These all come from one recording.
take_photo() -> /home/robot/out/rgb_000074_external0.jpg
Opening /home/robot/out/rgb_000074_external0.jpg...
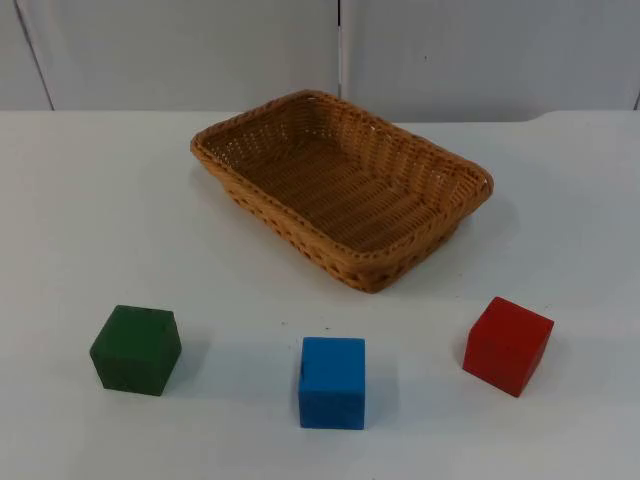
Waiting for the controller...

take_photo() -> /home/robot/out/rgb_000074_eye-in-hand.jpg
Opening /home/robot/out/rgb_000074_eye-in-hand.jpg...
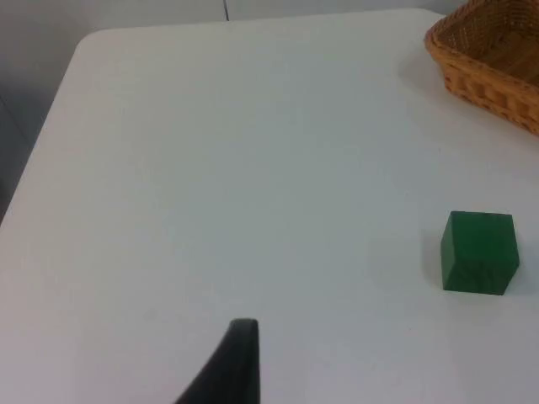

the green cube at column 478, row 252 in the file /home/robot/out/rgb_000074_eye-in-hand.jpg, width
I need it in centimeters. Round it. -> 6 centimetres
